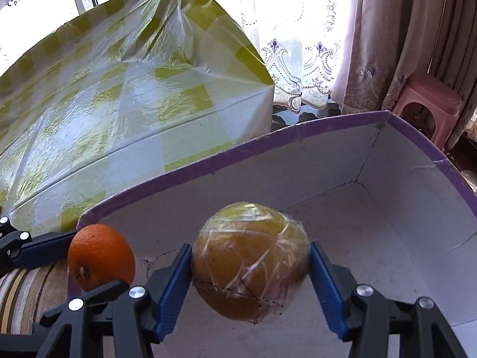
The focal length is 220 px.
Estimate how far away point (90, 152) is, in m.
0.189
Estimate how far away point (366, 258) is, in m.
0.218
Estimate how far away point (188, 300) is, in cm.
20.7
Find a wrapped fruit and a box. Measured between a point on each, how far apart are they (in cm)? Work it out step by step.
Wrapped fruit: pixel (249, 262), depth ≈ 9.1 cm
Box: pixel (417, 244), depth ≈ 20.2 cm
Difference in the image plane ≈ 19.3 cm
Depth difference = 20.2 - 9.1 = 11.1 cm
Straight-line distance = √(difference in the image plane² + depth difference²) = √(19.3² + 11.1²) = 22.3 cm
